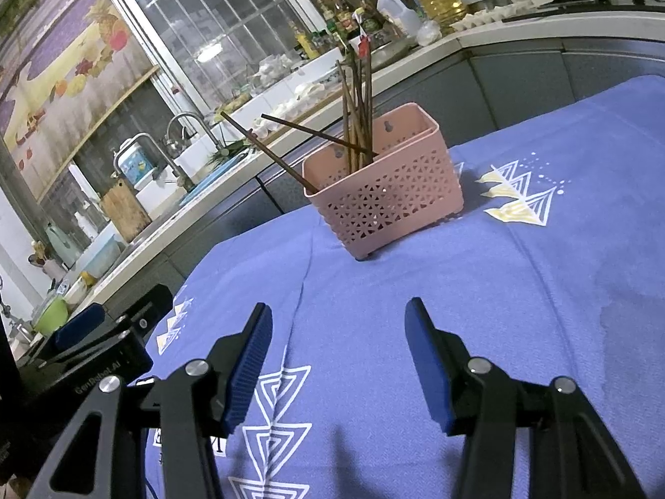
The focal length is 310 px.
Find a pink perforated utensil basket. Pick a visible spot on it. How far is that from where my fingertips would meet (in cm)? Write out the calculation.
Where the fingertips would meet: pixel (341, 317), depth: about 12.9 cm
Pink perforated utensil basket: pixel (409, 189), depth: about 32.7 cm
Forward = object depth - fingertip depth = 32.7 - 12.9 = 19.8 cm
Right of the fingertips: about 7.6 cm
Down from the fingertips: about -8.4 cm
Distance = sqrt(forward^2 + right^2 + down^2) = sqrt(19.8^2 + 7.6^2 + (-8.4)^2) = 22.8 cm
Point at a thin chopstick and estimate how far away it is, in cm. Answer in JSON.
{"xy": [311, 189], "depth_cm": 34.9}
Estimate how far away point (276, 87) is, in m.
1.20
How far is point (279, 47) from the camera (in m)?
1.34
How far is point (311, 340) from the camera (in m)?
0.32
